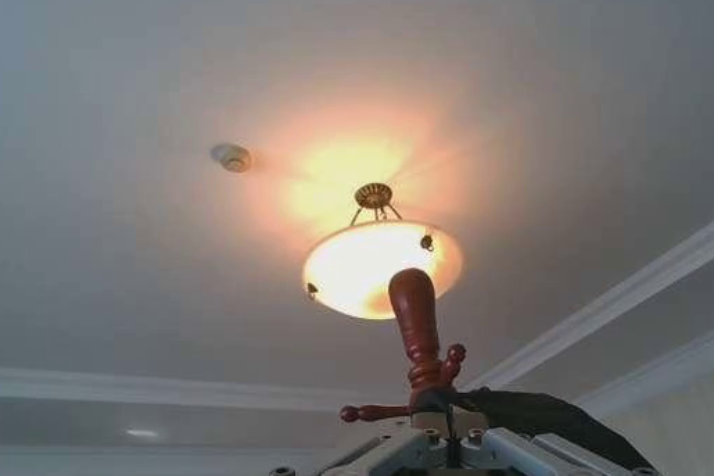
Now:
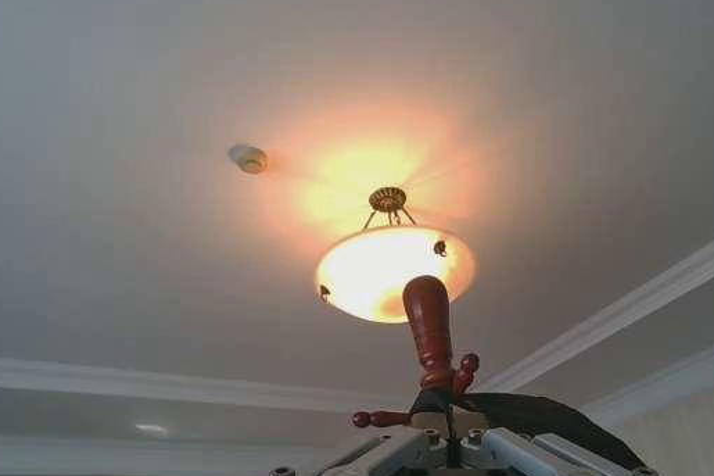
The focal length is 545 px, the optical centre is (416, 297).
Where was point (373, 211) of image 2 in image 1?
[359, 208]
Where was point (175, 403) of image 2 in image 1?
[166, 407]
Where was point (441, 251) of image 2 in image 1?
[428, 246]
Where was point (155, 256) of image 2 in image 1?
[141, 258]
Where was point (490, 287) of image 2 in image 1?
[478, 282]
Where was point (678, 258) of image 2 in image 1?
[665, 248]
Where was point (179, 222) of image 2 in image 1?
[164, 224]
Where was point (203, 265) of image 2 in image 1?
[189, 267]
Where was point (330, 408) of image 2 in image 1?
[323, 408]
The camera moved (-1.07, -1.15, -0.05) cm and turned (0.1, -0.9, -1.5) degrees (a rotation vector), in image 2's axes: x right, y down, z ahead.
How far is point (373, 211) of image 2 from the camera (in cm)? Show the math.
In image 1: (359, 208)
Lens distortion: small
Corrected for the turn = (359, 208) rotated by (-0.1, 0.9, 1.5) degrees = (370, 208)
Disparity in x = 370 − 373 = -3 px, too small to triangulate
Depth by eye ≈ 214.4 cm
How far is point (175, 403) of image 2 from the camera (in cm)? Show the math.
In image 1: (166, 407)
Lens distortion: small
Corrected for the turn = (166, 407) rotated by (-0.1, 0.9, 1.5) degrees = (173, 401)
Disparity in x = 173 − 175 = -2 px, too small to triangulate
Depth by eye ≈ 328.1 cm
